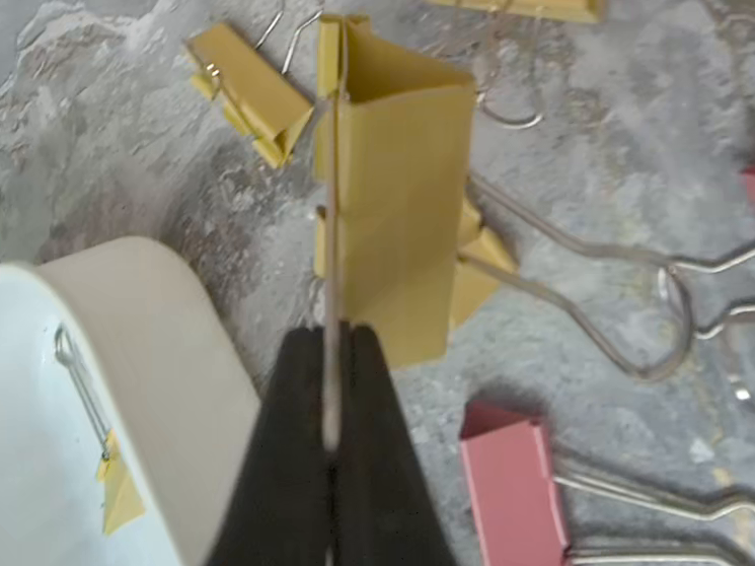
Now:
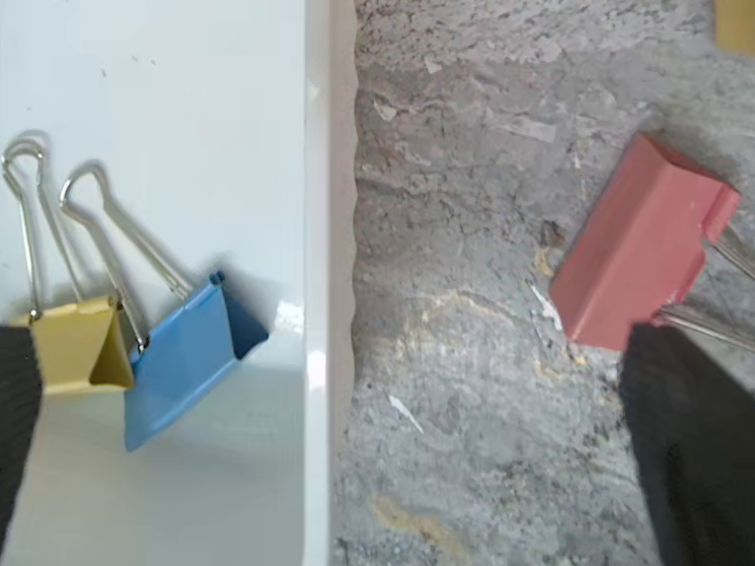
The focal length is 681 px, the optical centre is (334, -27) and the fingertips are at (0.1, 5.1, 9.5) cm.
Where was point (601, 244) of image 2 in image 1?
[491, 517]
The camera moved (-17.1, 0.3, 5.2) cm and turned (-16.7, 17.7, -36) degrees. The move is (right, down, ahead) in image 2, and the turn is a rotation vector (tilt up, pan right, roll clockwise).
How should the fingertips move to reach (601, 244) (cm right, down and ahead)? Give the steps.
Same point in image 1: (491, 517)
Lens distortion: small
Without the rotation = (491, 517) rotated by (16.7, -17.7, 36) degrees = (31, 201)
Parallax in x = 31 - 601 = -570 px
Pixels from centre = 31 - 334 = -303 px
Depth = (focal length * move right - pixels from centre * move ahead) / parallax = (681 * (-17.1) - (-303) * 5.2) / (-570) = (-11645.1 - (-1575.6)) / (-570) = -10069.5 / (-570) = 17.7 cm
Right of the camera ~ 7.0 cm
Down from the camera ~ 6.6 cm
Offset = (right, down, depth) - fingertips = (7.0, 6.6, 17.7) - (0.1, 5.1, 9.5) = (6.9, 1.5, 8.2) cm
Is that point where the fingertips would close? no
